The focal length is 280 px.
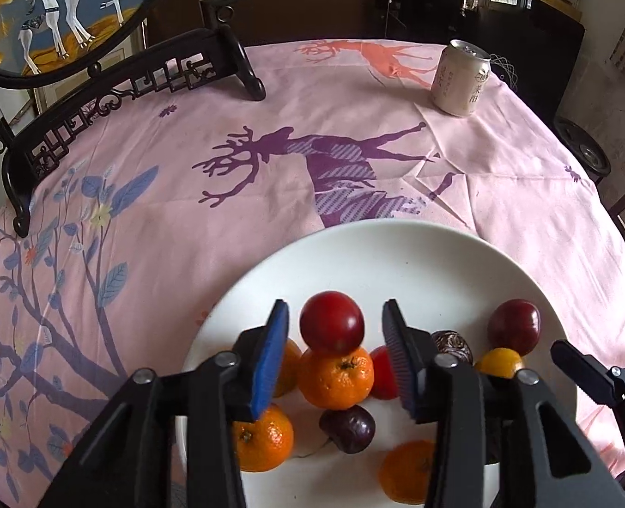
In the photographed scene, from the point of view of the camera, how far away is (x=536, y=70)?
813 millimetres

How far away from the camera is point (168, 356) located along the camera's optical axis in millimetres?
168

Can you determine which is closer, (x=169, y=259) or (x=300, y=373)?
(x=300, y=373)

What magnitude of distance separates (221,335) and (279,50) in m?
0.44

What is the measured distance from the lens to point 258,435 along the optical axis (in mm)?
116

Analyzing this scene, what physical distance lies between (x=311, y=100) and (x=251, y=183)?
0.477 feet

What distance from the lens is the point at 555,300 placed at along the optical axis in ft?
0.58

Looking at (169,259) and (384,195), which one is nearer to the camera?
(169,259)

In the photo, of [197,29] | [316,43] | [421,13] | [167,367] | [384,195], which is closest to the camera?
[167,367]

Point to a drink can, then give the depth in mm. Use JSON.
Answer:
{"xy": [462, 80], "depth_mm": 247}

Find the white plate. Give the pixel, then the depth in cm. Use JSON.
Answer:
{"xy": [427, 255], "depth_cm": 17.9}

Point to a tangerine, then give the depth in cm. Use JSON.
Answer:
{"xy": [337, 378], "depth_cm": 12.2}

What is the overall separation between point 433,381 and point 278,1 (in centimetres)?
103.7

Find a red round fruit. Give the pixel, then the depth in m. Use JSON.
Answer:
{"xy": [332, 329], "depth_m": 0.110}

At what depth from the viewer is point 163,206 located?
22.2 cm

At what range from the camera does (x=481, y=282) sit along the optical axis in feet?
0.56

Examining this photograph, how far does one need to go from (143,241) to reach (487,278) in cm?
26.6

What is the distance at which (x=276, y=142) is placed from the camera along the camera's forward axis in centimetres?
25.9

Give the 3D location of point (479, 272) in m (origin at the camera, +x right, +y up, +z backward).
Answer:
(0.114, -0.015, -0.171)

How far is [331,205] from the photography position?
21.8 centimetres

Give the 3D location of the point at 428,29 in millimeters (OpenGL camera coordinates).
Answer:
(950, 1883, -1690)
